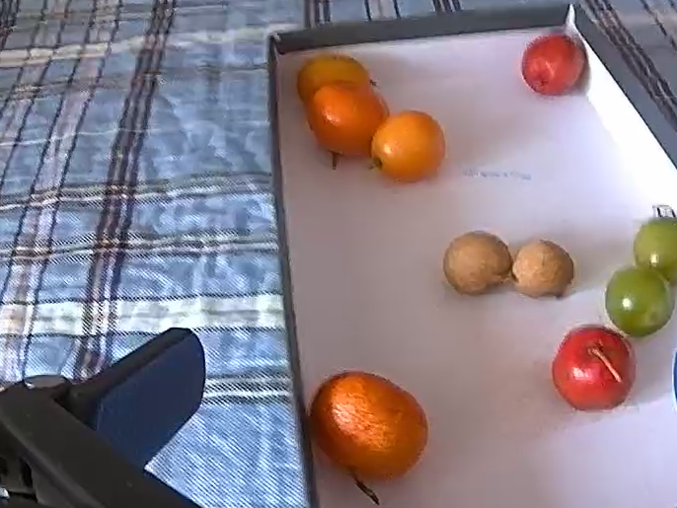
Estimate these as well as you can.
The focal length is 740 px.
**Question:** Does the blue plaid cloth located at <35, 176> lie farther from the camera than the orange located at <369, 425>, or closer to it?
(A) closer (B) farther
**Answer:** (B)

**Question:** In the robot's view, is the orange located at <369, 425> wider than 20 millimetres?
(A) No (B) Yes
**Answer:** (B)

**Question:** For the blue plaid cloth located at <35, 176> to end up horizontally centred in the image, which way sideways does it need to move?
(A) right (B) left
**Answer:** (A)

